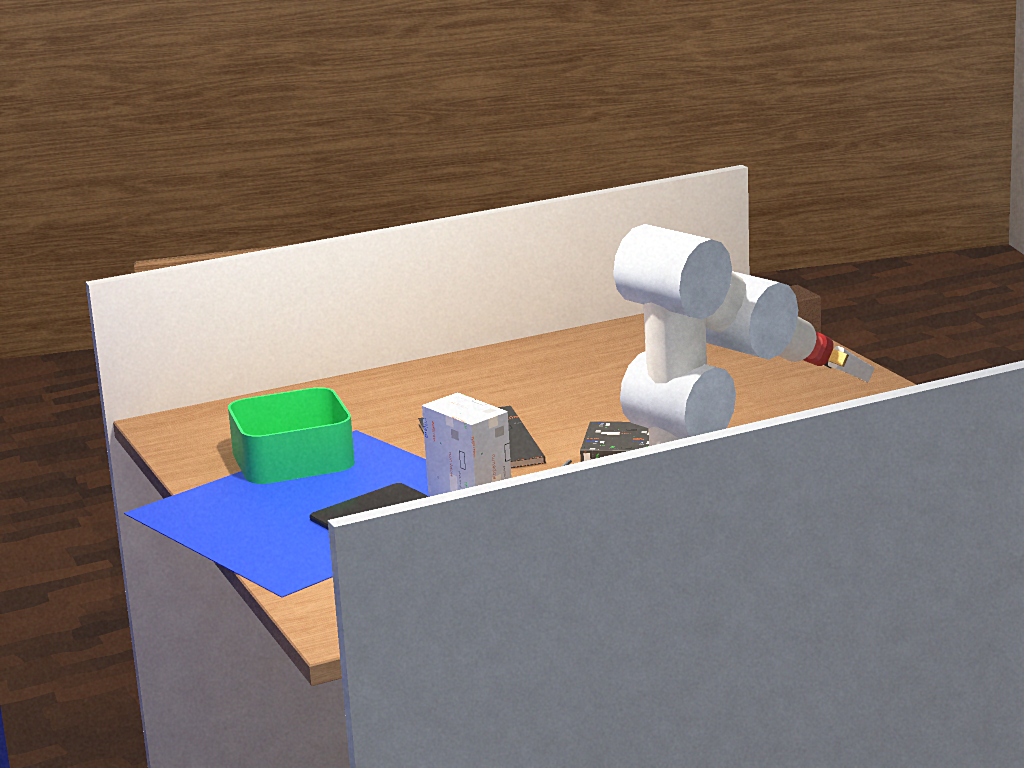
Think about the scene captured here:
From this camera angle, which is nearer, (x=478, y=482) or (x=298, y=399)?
(x=478, y=482)

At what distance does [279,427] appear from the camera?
3.156 m

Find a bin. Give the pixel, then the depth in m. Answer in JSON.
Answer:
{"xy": [293, 445], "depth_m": 3.007}

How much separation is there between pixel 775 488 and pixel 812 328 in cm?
38.9

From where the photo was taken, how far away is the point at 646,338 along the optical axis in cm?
266.4

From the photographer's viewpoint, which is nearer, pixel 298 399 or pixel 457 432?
pixel 457 432

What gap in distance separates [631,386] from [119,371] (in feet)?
3.036

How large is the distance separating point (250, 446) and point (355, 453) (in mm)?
172

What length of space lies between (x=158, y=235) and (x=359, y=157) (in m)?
0.612

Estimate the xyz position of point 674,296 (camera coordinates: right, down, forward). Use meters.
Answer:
(0.194, -0.104, 2.587)

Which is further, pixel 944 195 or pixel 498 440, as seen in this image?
pixel 944 195

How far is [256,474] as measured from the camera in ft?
9.878

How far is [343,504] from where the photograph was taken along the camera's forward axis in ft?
9.560

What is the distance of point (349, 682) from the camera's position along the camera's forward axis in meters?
2.344

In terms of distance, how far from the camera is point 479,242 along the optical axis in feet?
11.283

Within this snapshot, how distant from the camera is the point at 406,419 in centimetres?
321.7

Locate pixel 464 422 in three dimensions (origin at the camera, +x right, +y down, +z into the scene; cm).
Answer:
(-6.0, 4.9, 274.4)

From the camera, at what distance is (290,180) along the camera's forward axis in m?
6.180
